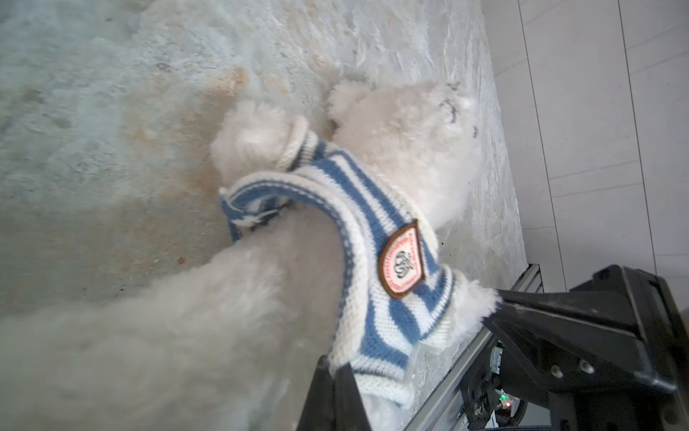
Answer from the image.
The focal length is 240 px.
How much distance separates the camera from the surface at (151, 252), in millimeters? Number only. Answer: 132
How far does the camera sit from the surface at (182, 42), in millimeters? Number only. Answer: 150
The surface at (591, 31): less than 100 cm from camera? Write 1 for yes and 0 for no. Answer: 1
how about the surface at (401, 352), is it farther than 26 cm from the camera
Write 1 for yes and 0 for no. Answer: 0
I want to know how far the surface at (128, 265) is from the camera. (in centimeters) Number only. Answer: 12.6
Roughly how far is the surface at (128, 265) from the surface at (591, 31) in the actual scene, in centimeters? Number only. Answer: 73.6
